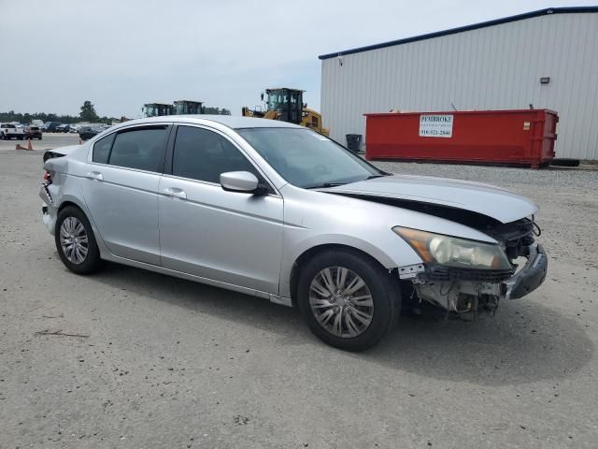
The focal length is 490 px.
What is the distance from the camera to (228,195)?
380 centimetres

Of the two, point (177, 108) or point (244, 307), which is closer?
point (244, 307)

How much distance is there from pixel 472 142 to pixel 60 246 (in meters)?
16.1

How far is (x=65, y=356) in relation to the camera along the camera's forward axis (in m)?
3.30

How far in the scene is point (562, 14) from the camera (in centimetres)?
2088

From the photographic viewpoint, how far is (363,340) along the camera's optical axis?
3.29m

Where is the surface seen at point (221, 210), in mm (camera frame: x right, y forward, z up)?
(-596, 3807, 112)

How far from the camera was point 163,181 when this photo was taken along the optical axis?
4.21m

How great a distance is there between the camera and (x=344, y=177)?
4.13 metres

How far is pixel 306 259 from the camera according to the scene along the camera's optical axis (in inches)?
137

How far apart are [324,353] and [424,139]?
17.1 metres

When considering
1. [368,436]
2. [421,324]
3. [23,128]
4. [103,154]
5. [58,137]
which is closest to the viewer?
[368,436]

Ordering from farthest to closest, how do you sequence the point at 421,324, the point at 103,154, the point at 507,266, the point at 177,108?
the point at 177,108 → the point at 103,154 → the point at 421,324 → the point at 507,266

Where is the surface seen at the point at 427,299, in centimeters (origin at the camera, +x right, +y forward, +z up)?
(84, 320, -49)

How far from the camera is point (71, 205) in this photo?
495cm

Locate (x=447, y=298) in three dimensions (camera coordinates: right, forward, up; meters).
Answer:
(0.95, 3.15, -0.48)

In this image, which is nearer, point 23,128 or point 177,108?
point 177,108

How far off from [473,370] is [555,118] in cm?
1730

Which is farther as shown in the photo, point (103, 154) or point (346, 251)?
point (103, 154)

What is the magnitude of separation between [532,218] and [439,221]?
1.15 meters

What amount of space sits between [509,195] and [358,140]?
23962 millimetres

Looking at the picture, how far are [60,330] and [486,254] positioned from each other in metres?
3.09

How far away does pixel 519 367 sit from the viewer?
10.6 ft
